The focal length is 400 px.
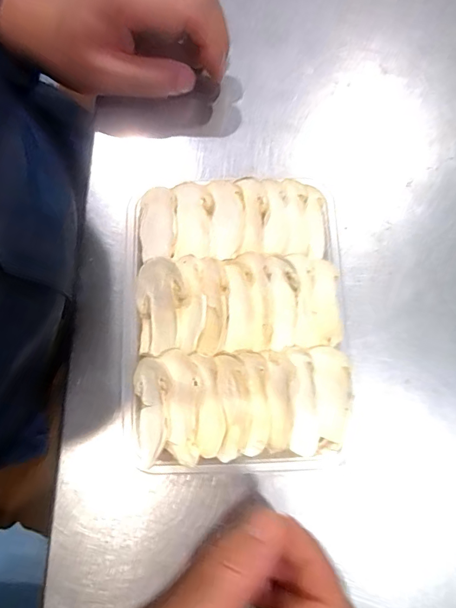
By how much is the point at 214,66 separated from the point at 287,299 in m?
0.160

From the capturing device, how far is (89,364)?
10.42 inches

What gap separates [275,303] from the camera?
23.9 cm

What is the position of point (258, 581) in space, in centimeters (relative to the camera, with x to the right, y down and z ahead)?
(1.2, 11.1, 16.1)

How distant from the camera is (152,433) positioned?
23.1 cm

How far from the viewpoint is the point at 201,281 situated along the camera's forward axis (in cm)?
23.7

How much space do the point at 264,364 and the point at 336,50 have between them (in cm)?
43.9

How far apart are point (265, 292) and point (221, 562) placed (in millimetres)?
136

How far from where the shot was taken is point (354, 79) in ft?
1.646

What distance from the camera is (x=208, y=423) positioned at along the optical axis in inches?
8.97

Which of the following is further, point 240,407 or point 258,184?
point 258,184

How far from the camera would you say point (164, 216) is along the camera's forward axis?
25.0 cm

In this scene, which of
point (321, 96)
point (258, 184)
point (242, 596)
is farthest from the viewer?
point (321, 96)

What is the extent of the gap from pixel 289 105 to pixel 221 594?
62.8 centimetres

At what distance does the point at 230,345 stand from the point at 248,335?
12 mm

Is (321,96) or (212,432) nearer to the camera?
(212,432)

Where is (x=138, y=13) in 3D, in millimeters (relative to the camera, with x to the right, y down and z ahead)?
(-54, -174, 242)

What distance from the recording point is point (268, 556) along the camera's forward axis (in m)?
0.167

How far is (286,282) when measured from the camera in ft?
0.786

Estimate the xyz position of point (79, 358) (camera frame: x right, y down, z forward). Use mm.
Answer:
(-98, 36, 267)

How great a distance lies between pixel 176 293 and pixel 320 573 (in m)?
0.152

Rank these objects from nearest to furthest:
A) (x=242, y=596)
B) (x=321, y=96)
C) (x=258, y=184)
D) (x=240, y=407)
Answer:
(x=242, y=596)
(x=240, y=407)
(x=258, y=184)
(x=321, y=96)
